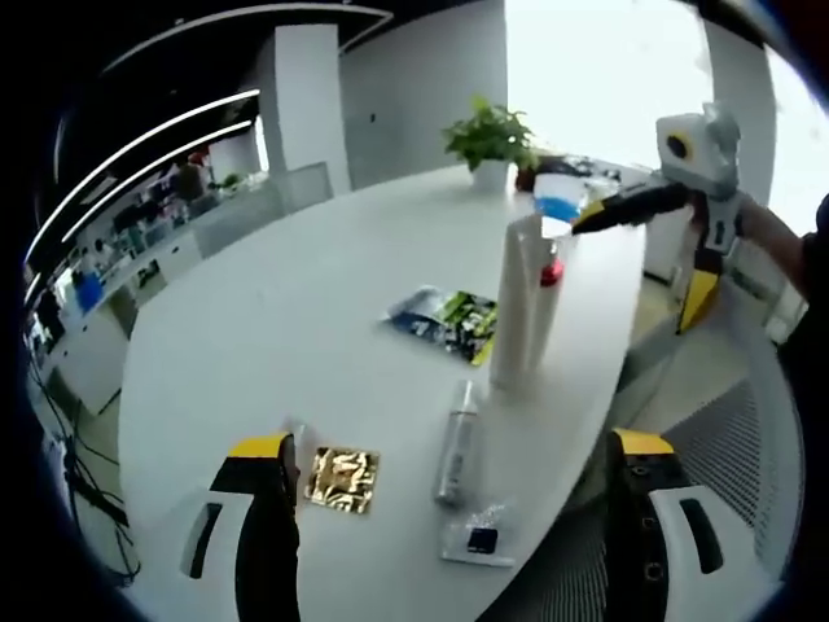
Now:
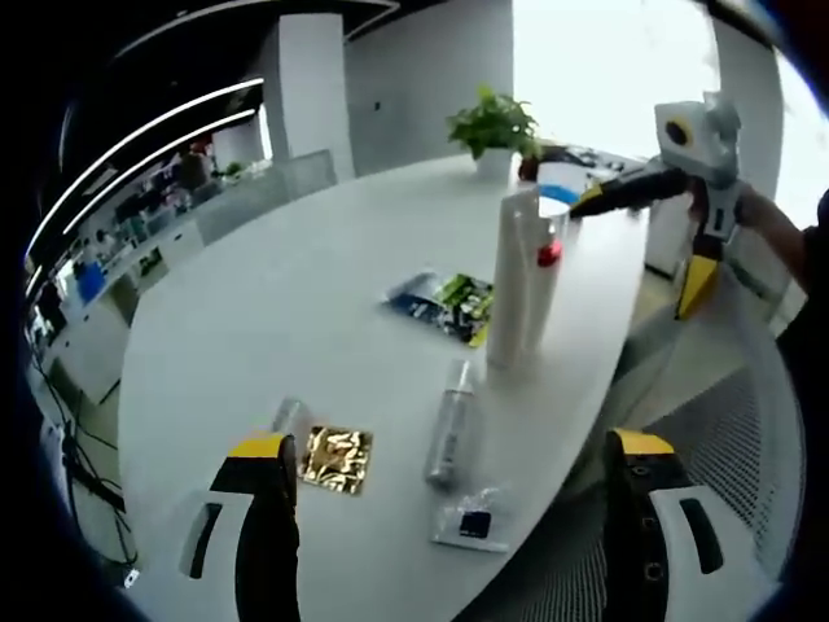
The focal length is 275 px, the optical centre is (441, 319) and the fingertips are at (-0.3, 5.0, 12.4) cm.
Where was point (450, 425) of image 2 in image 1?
[456, 445]
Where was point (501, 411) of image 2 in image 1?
[505, 430]
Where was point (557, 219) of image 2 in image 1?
[560, 239]
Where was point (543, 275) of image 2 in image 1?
[545, 294]
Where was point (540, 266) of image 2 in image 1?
[543, 286]
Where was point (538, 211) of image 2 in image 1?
[541, 233]
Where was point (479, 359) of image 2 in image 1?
[483, 379]
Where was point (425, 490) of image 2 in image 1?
[433, 509]
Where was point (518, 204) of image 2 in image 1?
[522, 228]
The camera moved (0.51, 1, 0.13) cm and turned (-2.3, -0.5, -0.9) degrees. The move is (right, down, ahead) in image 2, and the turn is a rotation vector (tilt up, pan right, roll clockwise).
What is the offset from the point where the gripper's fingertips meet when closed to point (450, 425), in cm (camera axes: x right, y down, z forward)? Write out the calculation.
Match in image 1: (456, 445)
Lens distortion: small
Without the rotation = (456, 445) rotated by (2.3, 0.5, 0.9) degrees = (456, 432)
Disparity in y = 432 - 425 = 7 px, too small to triangulate
Depth: about 21.1 cm
Right of the camera: about 0.7 cm
Down from the camera: about 8.5 cm
Offset = (right, down, depth) - fingertips = (0.7, 8.5, 21.1) - (-0.3, 5.0, 12.4) = (1.0, 3.5, 8.7) cm
Would closing now pinch that exact spot? no
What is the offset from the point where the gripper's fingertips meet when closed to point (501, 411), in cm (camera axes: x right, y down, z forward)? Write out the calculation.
Match in image 1: (505, 430)
Lens distortion: small
Without the rotation = (505, 430) rotated by (2.3, 0.5, 0.9) degrees = (505, 419)
Disparity in y = 419 - 411 = 8 px, too small to triangulate
Depth: about 24.8 cm
Right of the camera: about 5.8 cm
Down from the camera: about 8.8 cm
Offset = (right, down, depth) - fingertips = (5.8, 8.8, 24.8) - (-0.3, 5.0, 12.4) = (6.1, 3.8, 12.4) cm
Would closing now pinch that exact spot? no
